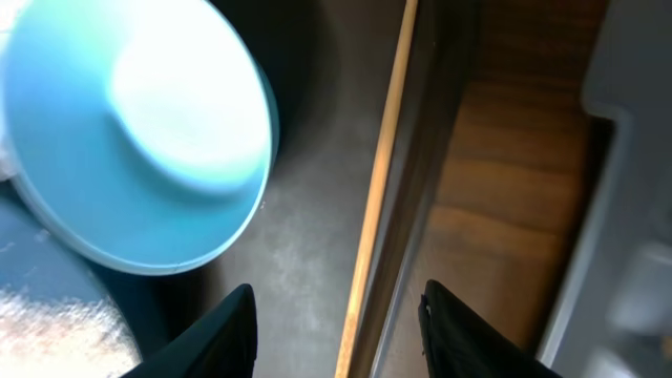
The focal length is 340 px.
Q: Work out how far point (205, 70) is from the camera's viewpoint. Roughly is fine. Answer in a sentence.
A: Along the camera's viewing axis, point (205, 70) is 169 mm out.
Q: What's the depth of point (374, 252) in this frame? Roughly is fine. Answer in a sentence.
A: The camera sees point (374, 252) at a depth of 179 mm.
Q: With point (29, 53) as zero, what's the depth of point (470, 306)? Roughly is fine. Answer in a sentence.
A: Compared with point (29, 53), point (470, 306) is farther from the lens by 39 mm.
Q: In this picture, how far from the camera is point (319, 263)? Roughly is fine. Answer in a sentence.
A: In camera coordinates, point (319, 263) has a depth of 186 mm.
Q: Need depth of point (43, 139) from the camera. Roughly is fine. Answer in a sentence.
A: In this image, the depth of point (43, 139) is roughly 152 mm.
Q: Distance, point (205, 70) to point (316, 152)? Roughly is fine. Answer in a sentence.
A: Point (205, 70) and point (316, 152) sit about 69 mm from each other.
